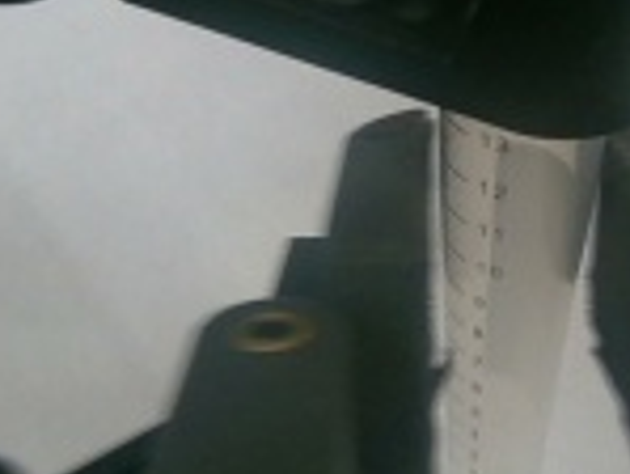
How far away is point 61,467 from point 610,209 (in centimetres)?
13.5

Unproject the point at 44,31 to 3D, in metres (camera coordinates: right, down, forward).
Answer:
(-0.074, -0.058, 0.267)

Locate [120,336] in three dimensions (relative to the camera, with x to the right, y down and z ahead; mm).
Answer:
(-40, 21, 204)

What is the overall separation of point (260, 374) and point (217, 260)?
5.72 inches

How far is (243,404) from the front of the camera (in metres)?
0.07

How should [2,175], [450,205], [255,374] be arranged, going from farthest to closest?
[2,175] > [450,205] > [255,374]

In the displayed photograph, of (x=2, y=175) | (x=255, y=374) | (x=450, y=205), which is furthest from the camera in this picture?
(x=2, y=175)

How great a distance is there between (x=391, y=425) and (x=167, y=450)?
23 mm

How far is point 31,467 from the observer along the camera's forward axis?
18.9cm

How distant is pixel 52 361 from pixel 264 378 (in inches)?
5.75

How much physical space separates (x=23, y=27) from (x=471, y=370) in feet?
0.68

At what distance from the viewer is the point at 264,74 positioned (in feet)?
0.81

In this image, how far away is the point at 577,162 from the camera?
8.4 centimetres

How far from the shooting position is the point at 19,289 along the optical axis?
0.707 ft

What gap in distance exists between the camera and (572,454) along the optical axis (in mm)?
173

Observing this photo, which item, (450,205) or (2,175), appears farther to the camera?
(2,175)

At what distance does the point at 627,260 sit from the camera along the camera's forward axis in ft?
0.27

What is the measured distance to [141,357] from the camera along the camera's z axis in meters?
0.20

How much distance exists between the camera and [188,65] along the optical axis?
0.828 ft

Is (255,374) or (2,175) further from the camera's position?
(2,175)

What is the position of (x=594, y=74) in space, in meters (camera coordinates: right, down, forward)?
(0.022, -0.013, 0.070)

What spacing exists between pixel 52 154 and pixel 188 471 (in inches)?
7.54
